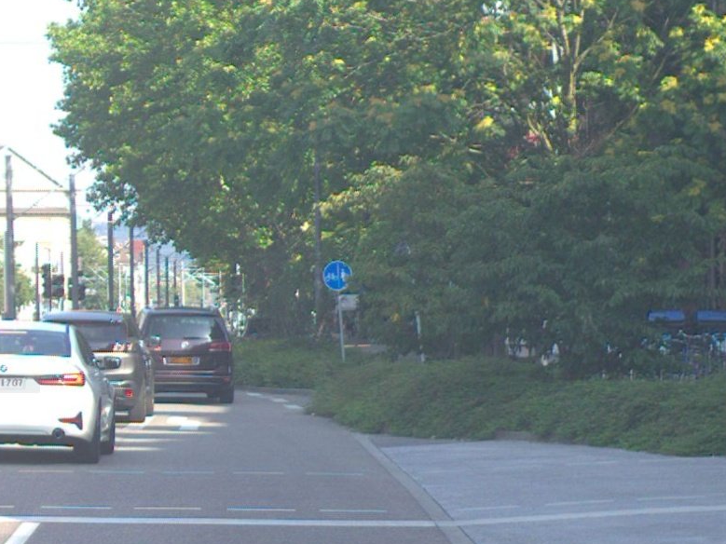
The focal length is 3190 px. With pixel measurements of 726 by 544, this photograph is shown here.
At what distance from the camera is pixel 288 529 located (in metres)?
22.0

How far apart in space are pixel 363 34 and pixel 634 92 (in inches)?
412

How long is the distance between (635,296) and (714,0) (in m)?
34.4

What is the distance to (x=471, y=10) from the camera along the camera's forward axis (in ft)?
222

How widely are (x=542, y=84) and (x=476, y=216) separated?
24.5 meters

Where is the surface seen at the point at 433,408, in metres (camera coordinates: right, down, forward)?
(0.90, 1.72, 40.53)

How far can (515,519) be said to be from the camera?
22882mm

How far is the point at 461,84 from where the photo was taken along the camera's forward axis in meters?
68.0

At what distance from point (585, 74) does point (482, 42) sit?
7.54 ft

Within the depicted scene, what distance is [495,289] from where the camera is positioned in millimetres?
40348

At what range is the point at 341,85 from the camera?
6881 cm

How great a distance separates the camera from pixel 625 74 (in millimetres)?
69548

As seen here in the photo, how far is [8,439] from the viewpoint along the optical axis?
3214cm

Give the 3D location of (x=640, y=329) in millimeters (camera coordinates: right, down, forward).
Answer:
(3227, 667, 37299)

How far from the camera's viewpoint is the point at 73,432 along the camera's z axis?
102ft

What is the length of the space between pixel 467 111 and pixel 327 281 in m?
5.43

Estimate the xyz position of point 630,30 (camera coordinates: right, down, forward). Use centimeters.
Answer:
(555, -499, 6697)
